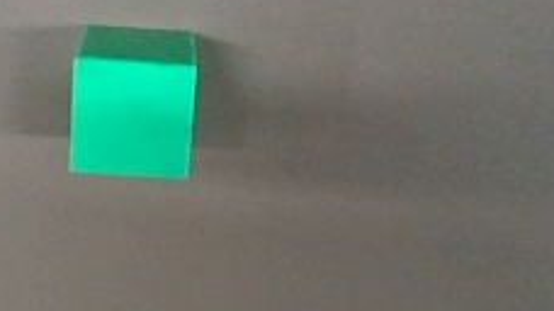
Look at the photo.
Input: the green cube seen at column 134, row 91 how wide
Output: Close to 3.3 cm.
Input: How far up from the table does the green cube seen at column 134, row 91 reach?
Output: It's 3.7 cm tall.
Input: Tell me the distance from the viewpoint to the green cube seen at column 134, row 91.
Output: 26.2 cm.
